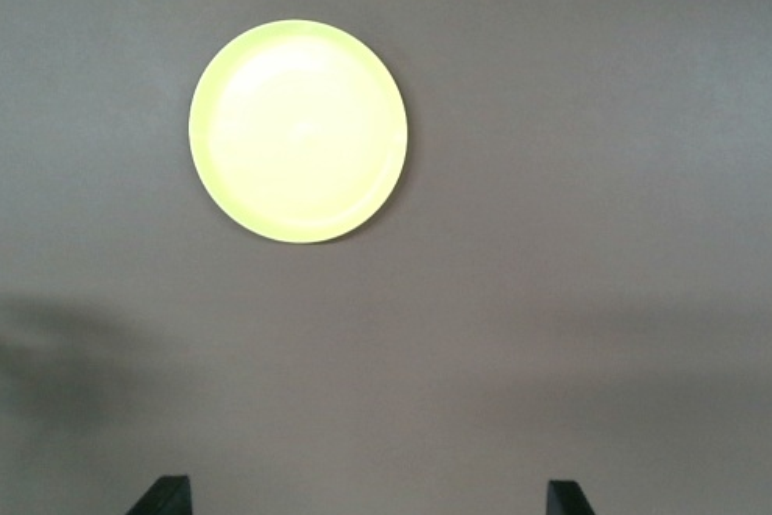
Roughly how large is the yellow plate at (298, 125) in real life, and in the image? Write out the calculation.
True size ≈ 18.3 cm
Edges: (297, 21), (297, 241)
Size in pixels = 241 - 21 = 220 px
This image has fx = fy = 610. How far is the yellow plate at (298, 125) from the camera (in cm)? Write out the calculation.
Depth = focal length · true size / size in pixels = 610 · 18.3 / 220 = 50.7 cm
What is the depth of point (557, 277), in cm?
54.5
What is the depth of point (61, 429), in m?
0.569
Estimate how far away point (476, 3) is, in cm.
50.8
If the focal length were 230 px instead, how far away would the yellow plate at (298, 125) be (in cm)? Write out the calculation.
Depth = focal length · true size / size in pixels = 230 · 18.3 / 220 = 19.1 cm
